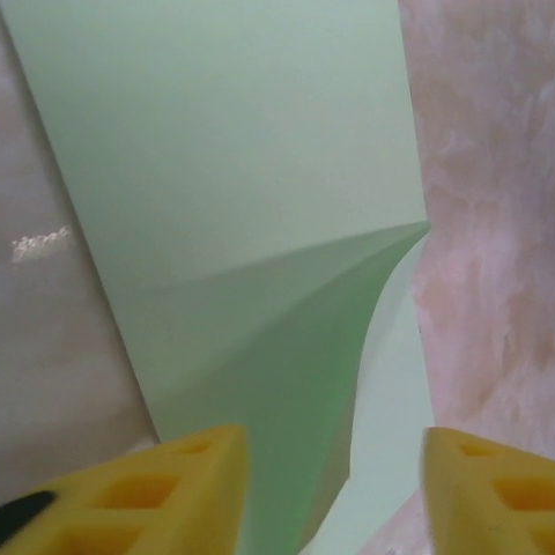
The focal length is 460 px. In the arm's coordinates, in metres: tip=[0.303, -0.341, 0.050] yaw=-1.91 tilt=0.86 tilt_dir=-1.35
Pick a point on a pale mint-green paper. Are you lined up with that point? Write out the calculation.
Pale mint-green paper: at (231, 138)
Spot straight below the gripper: (247, 410)
Gap right in the picture ≈ -0.005 m
Gap up in the picture ≈ 0.068 m
Picture right, in the arm's axes = (cos(yaw), sin(yaw)) = (cos(-1.91), sin(-1.91)) = (-0.333, -0.943)
Picture up, in the arm's axes = (-sin(yaw), cos(yaw)) = (0.943, -0.333)
Move = gap right × picture right + gap up × picture up = -0.005 × (-0.333, -0.943) + 0.068 × (0.943, -0.333) = (0.066, -0.018) m
Goal = tip + move = (0.303, -0.341) + (0.066, -0.018) = (0.369, -0.359) m
Distance to move = √(0.066² + (-0.018)²) = 0.068 m
Lined up (within 0.02 m)? 0.068 ≥ 0.02, so no
